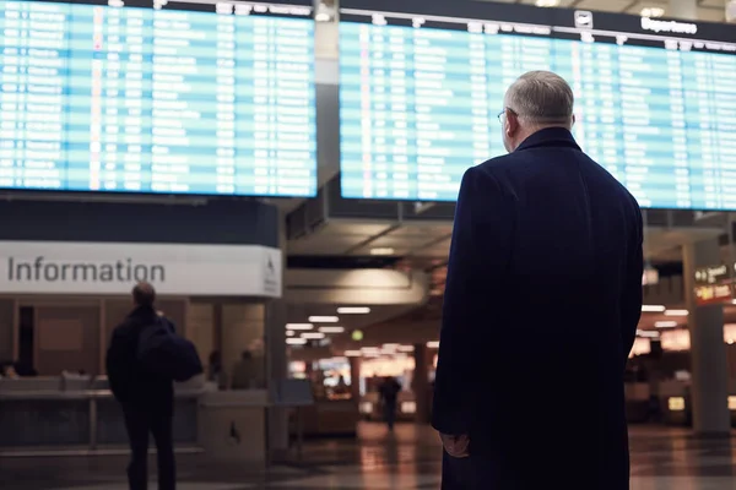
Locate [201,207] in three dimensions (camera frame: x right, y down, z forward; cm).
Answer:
(-196, -44, 1250)

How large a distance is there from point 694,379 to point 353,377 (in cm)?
3043

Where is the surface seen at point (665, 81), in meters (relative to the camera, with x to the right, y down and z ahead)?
(2.95, -1.62, 10.51)

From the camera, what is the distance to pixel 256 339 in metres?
17.9

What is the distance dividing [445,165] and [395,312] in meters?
15.7

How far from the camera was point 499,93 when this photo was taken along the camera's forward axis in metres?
10.4

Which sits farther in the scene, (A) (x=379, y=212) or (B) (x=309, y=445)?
(B) (x=309, y=445)

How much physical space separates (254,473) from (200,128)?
4083 mm

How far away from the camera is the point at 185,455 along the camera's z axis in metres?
13.9

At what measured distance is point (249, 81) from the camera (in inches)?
392

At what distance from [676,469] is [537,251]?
9.40m

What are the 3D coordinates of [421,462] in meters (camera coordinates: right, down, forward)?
(0.68, 2.78, 13.53)

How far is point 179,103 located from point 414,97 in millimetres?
2207

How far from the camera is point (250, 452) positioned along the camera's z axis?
14773 mm

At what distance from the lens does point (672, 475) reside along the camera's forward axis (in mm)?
10328

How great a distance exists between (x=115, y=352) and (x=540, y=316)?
5.03 m

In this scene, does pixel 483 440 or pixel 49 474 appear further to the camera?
pixel 49 474

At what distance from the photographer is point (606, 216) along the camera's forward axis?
2.72 m

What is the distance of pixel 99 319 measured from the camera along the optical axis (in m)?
16.0

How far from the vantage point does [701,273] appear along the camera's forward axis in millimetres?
14375

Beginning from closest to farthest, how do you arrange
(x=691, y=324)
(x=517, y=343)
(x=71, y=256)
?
1. (x=517, y=343)
2. (x=71, y=256)
3. (x=691, y=324)

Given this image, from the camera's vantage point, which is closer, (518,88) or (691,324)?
(518,88)

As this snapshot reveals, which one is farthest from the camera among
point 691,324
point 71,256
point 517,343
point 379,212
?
point 691,324
